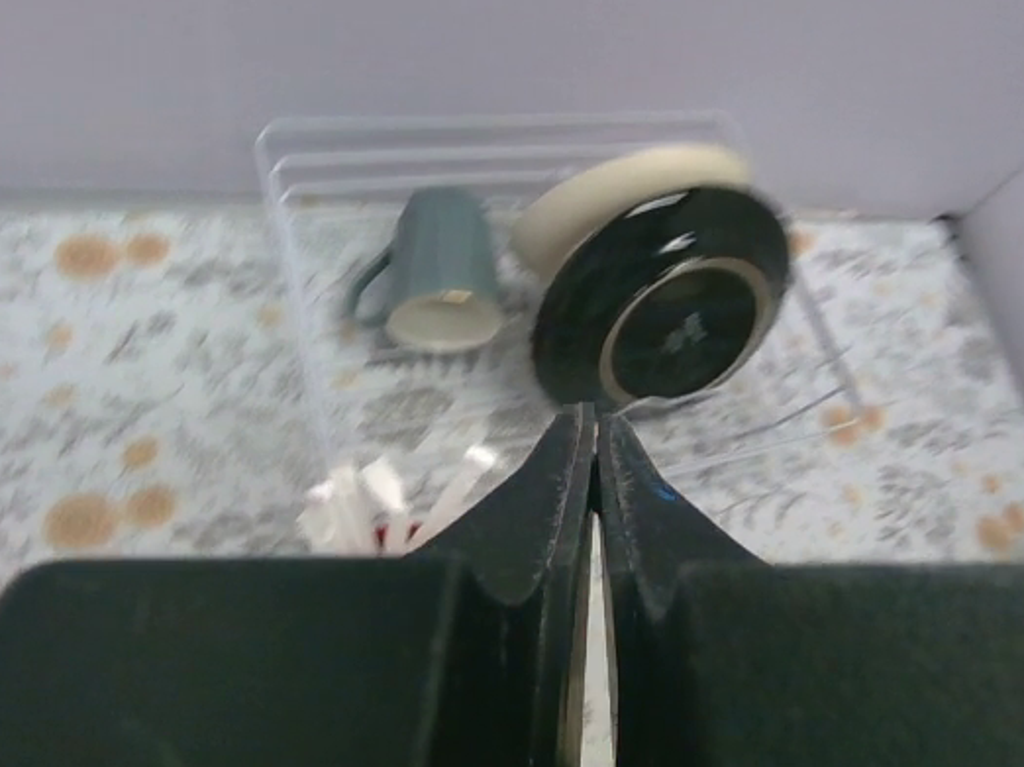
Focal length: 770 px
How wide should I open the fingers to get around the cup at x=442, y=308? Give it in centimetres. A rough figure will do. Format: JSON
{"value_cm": 10}
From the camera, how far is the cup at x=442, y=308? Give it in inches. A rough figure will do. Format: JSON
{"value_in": 23}
